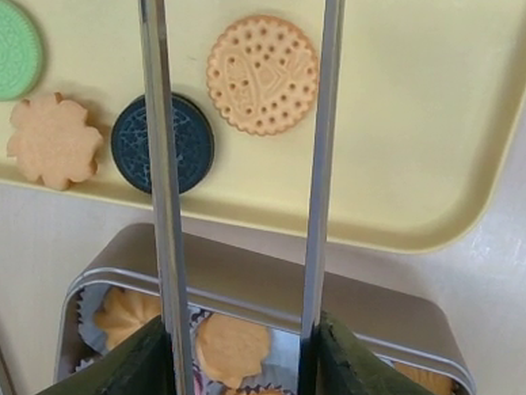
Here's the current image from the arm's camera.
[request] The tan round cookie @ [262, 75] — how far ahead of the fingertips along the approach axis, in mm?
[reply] Close to 123mm.
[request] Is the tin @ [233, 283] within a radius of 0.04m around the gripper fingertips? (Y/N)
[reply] N
